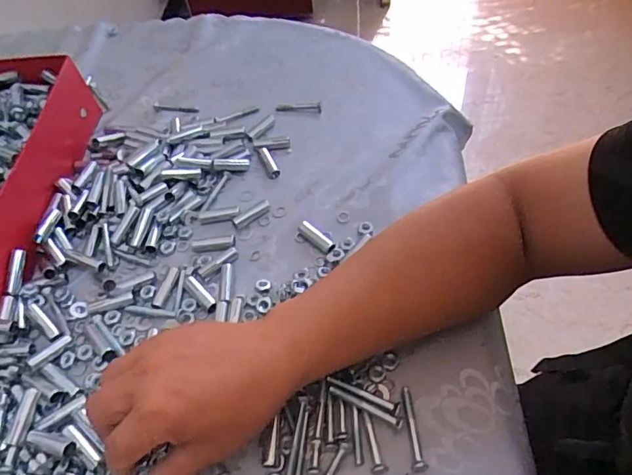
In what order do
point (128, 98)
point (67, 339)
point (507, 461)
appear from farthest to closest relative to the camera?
point (128, 98), point (67, 339), point (507, 461)

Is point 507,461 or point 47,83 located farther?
point 47,83

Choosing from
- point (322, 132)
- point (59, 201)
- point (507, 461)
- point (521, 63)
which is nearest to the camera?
point (507, 461)

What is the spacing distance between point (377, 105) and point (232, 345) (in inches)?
13.85

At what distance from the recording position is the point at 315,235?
1.463ft

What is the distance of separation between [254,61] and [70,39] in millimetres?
277

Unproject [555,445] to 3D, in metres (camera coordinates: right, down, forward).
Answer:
(0.226, 0.196, 0.457)

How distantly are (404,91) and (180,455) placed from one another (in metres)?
0.44

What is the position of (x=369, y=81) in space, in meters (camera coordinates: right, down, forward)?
(0.064, -0.186, 0.579)

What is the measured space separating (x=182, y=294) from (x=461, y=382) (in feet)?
0.79

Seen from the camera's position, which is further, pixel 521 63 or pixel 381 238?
pixel 521 63

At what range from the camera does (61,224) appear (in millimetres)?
468

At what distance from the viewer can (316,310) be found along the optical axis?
33.0 centimetres

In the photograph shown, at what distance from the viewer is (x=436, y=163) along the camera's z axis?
49.8cm

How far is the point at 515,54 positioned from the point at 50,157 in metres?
1.78

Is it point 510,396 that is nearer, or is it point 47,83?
point 510,396

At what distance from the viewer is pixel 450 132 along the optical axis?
0.52 m

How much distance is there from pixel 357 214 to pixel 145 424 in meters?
0.26

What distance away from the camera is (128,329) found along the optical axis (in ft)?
1.34

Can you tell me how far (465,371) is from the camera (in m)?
0.37

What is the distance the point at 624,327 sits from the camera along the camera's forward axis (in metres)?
1.05

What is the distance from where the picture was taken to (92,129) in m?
0.57

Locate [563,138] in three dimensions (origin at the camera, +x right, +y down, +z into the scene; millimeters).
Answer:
(874, -351, 1711)
